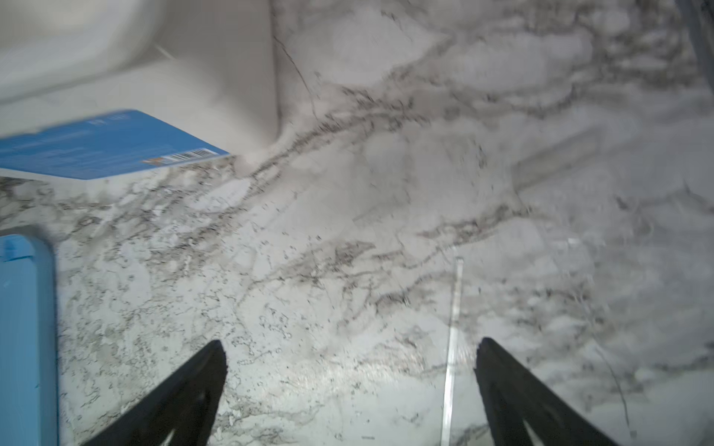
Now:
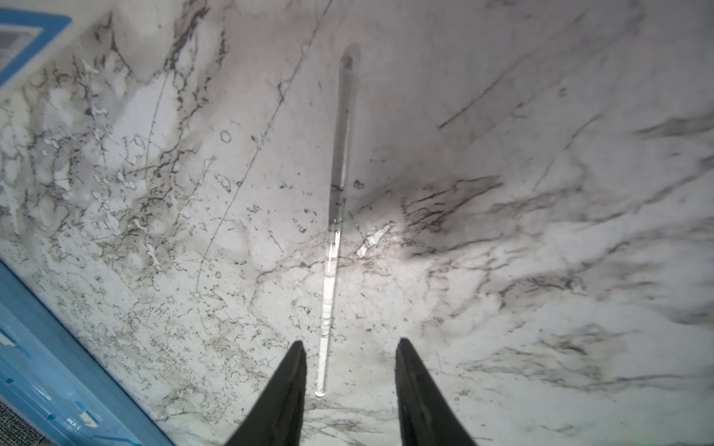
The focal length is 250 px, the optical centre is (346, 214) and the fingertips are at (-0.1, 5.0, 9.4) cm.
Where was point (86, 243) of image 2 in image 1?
[142, 250]
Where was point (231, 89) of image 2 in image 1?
[275, 189]
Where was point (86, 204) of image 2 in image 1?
[163, 226]
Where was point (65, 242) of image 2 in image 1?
[125, 247]
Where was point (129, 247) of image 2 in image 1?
[173, 256]
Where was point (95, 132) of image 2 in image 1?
[198, 191]
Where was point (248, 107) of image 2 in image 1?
[280, 197]
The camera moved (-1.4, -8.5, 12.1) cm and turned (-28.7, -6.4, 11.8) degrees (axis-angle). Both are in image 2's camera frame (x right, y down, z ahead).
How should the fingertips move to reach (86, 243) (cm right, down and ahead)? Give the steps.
In image 1: (142, 250)
Lens distortion: small
Without the rotation = (142, 250) rotated by (28.7, 6.4, -11.8) degrees = (180, 161)
Parallax in x = 180 - 86 = 94 px
Pixels from centre = 180 - 346 = -166 px
Depth = (focal length × move right - pixels from centre × move ahead) / parallax = (250 × (-1.4) - (-166) × 12.1) / 94 = (-350 - (-2008.6)) / 94 = 1658.6 / 94 = 17.6 cm
Right of the camera ≈ -18.4 cm
Down from the camera ≈ 1.9 cm
From the fingertips = (right, down, depth) - fingertips = (-18.4, 1.9, 17.6) - (-0.1, 5.0, 9.4) = (-18.3, -3.1, 8.2) cm
Between the fingers? no
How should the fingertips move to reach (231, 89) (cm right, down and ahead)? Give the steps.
In image 1: (275, 189)
Lens distortion: small
Without the rotation = (275, 189) rotated by (28.7, 6.4, -11.8) degrees = (276, 63)
Parallax in x = 276 - 231 = 45 px
Pixels from centre = 276 - 346 = -70 px
Depth = (focal length × move right - pixels from centre × move ahead) / parallax = (250 × (-1.4) - (-70) × 12.1) / 45 = (-350 - (-847)) / 45 = 497 / 45 = 11.0 cm
Right of the camera ≈ -5.1 cm
Down from the camera ≈ -5.2 cm
From the fingertips = (right, down, depth) - fingertips = (-5.1, -5.2, 11.0) - (-0.1, 5.0, 9.4) = (-5.0, -10.2, 1.6) cm
Between the fingers? no
